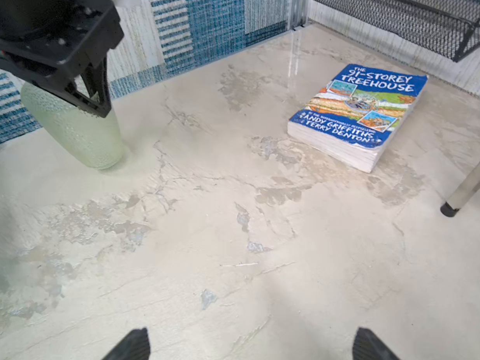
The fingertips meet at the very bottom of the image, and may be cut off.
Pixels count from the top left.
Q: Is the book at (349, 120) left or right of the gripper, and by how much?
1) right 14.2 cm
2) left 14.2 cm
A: 1)
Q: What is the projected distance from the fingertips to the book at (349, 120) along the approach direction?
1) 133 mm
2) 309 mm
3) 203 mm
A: 2)
